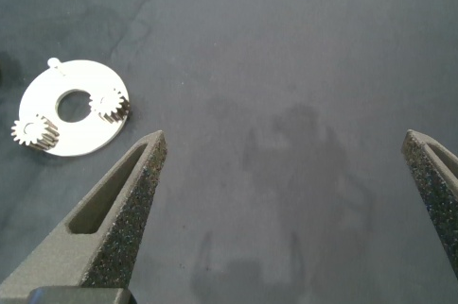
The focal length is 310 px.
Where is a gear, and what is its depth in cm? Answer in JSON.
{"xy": [36, 131], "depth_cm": 36.6}
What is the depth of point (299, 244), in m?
0.38
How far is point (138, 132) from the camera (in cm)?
41.0
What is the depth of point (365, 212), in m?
0.40
